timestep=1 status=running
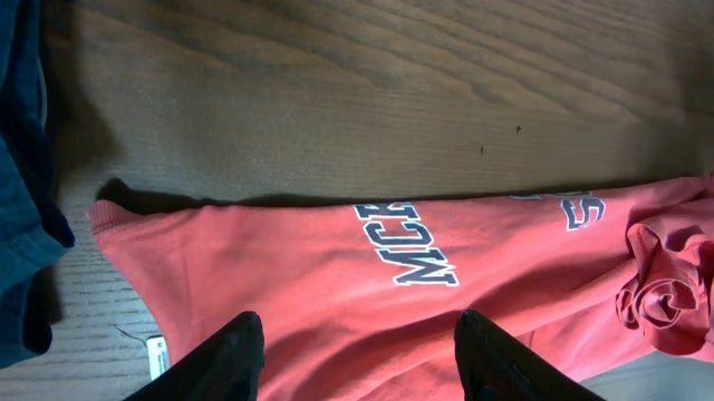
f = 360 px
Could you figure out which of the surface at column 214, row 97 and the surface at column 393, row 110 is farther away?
surface at column 393, row 110
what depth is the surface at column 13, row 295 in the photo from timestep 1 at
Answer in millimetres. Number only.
154
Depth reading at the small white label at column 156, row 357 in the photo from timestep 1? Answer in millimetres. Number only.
209
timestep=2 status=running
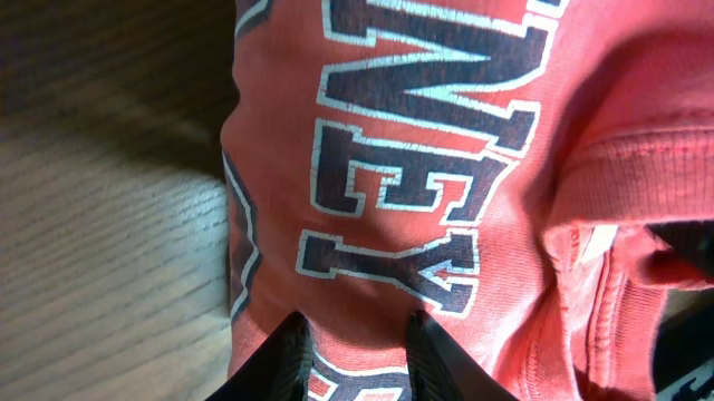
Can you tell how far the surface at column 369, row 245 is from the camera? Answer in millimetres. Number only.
83
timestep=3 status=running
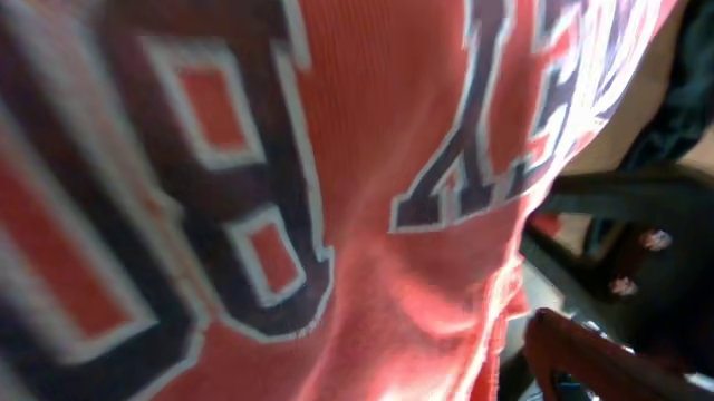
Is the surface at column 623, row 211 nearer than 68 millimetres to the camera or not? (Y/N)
N
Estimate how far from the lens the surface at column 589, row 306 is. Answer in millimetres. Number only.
141
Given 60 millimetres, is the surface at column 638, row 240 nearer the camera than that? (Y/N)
N
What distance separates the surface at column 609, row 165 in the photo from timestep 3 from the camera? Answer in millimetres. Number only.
361
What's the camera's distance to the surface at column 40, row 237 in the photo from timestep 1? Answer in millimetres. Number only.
123
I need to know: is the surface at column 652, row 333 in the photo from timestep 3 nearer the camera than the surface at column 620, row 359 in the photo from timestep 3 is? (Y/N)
N
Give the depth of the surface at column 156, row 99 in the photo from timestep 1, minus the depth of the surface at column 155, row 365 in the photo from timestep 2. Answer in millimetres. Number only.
47
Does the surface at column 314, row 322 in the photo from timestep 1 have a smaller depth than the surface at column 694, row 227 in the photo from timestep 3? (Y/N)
N
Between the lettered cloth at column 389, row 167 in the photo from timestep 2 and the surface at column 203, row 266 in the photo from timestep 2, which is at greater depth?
surface at column 203, row 266 in the photo from timestep 2
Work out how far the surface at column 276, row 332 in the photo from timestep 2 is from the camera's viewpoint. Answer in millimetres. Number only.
79
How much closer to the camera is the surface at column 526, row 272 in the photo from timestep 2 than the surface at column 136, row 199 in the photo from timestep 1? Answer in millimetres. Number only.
95
